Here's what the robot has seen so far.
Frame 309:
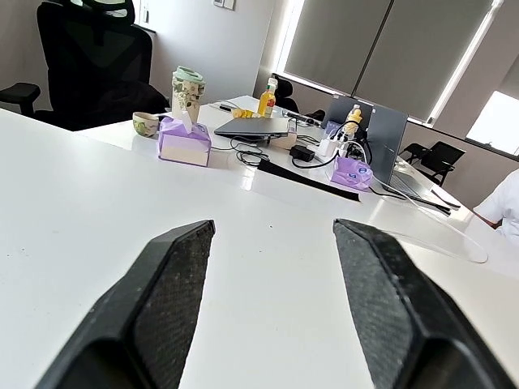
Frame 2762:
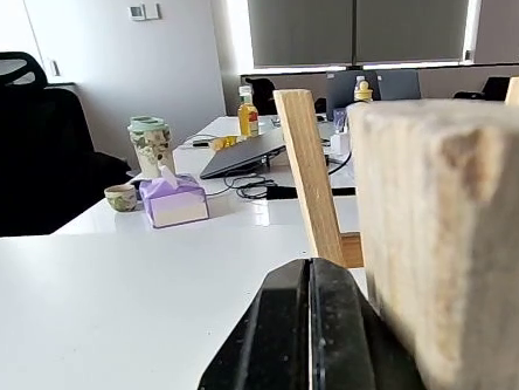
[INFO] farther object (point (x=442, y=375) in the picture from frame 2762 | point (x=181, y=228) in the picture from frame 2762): point (x=181, y=228) in the picture from frame 2762
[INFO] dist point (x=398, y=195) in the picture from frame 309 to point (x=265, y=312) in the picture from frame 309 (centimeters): 71.4
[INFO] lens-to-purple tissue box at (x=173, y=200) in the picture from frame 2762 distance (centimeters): 64.1
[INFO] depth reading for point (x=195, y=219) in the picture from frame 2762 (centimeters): 65.9
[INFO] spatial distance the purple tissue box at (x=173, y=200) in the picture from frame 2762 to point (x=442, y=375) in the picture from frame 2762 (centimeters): 61.6
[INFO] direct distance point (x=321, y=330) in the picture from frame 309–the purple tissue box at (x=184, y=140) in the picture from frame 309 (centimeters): 42.4
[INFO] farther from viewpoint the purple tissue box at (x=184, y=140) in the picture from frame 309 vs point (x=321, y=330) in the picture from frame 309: purple tissue box at (x=184, y=140) in the picture from frame 309
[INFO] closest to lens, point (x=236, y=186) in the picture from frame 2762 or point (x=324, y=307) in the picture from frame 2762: point (x=324, y=307) in the picture from frame 2762
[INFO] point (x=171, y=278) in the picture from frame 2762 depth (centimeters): 47.1
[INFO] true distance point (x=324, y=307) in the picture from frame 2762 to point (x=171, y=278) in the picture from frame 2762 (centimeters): 43.4
